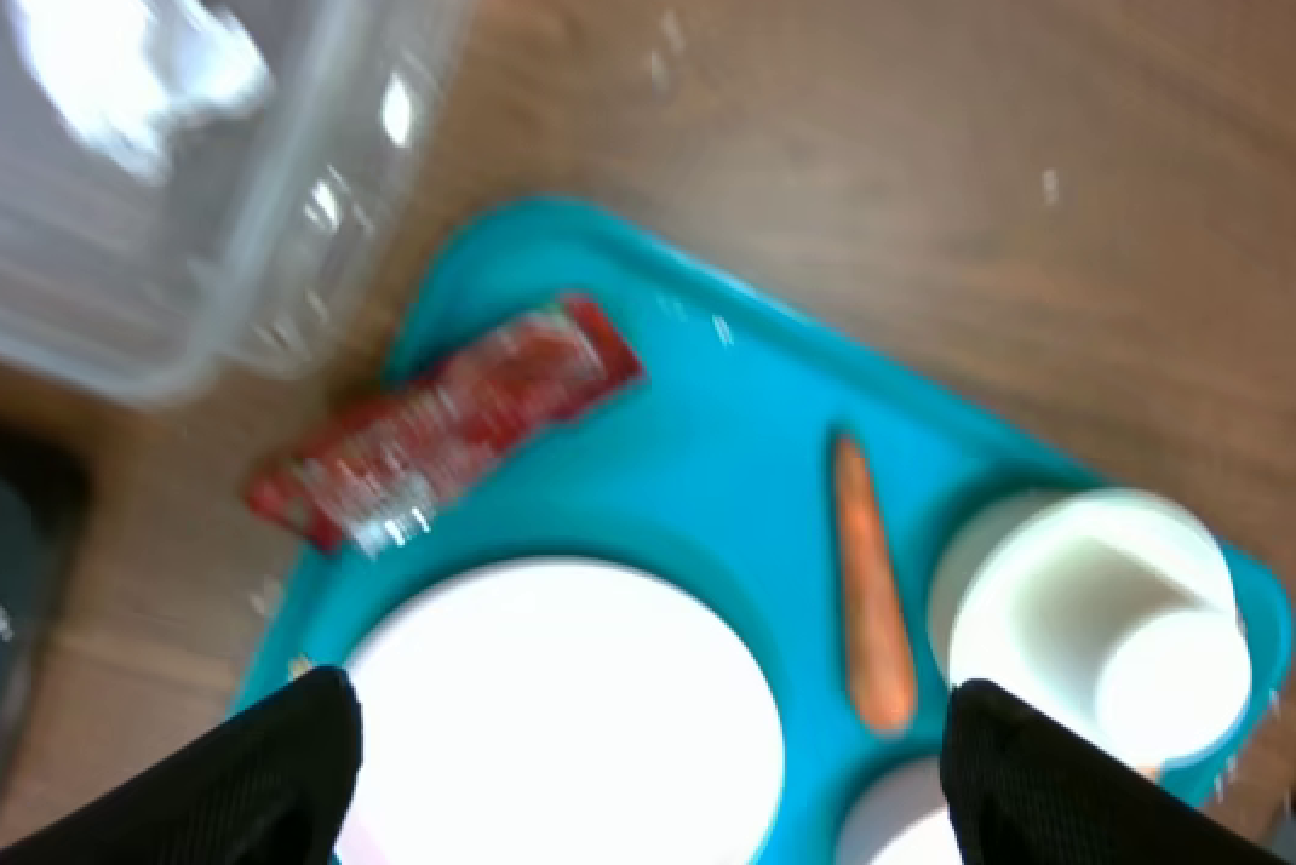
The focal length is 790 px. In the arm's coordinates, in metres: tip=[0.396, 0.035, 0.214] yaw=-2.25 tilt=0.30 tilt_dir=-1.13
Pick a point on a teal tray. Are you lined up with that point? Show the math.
Teal tray: at (677, 488)
Where the gripper would land: (577, 422)
Error right in the picture: about 0.040 m
Error up in the picture: about -0.031 m
Picture right, in the arm's axes = (cos(yaw), sin(yaw)) = (cos(-2.25), sin(-2.25)) = (-0.628, -0.778)
Picture up, in the arm's axes = (-sin(yaw), cos(yaw)) = (0.778, -0.628)
Move = error right * picture right + error up * picture up = 0.040 * (-0.628, -0.778) + (-0.031) * (0.778, -0.628) = (-0.049, -0.012) m
New position = tip + move = (0.396, 0.035) + (-0.049, -0.012) = (0.347, 0.023) m
Length of the move = sqrt((-0.049)^2 + (-0.012)^2) = 0.050 m
Lined up (within 0.02 m)? 0.050 >= 0.02, so no
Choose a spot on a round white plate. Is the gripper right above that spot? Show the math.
Round white plate: at (572, 718)
Where the gripper would land: (577, 422)
Error right in the picture: about -0.003 m
Error up in the picture: about -0.128 m
Picture right, in the arm's axes = (cos(yaw), sin(yaw)) = (cos(-2.25), sin(-2.25)) = (-0.628, -0.778)
Picture up, in the arm's axes = (-sin(yaw), cos(yaw)) = (0.778, -0.628)
Move = error right * picture right + error up * picture up = -0.003 * (-0.628, -0.778) + (-0.128) * (0.778, -0.628) = (-0.098, 0.083) m
New position = tip + move = (0.396, 0.035) + (-0.098, 0.083) = (0.298, 0.118) m
Length of the move = sqrt((-0.098)^2 + 0.083^2) = 0.128 m
Lined up (within 0.02 m)? 0.128 >= 0.02, so no
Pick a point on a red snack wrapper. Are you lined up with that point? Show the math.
Red snack wrapper: at (379, 468)
Where the gripper would land: (577, 422)
Error right in the picture: about -0.071 m
Error up in the picture: about -0.015 m
Picture right, in the arm's axes = (cos(yaw), sin(yaw)) = (cos(-2.25), sin(-2.25)) = (-0.628, -0.778)
Picture up, in the arm's axes = (-sin(yaw), cos(yaw)) = (0.778, -0.628)
Move = error right * picture right + error up * picture up = -0.071 * (-0.628, -0.778) + (-0.015) * (0.778, -0.628) = (0.033, 0.065) m
New position = tip + move = (0.396, 0.035) + (0.033, 0.065) = (0.429, 0.100) m
Length of the move = sqrt(0.033^2 + 0.065^2) = 0.073 m
Lined up (within 0.02 m)? 0.073 >= 0.02, so no
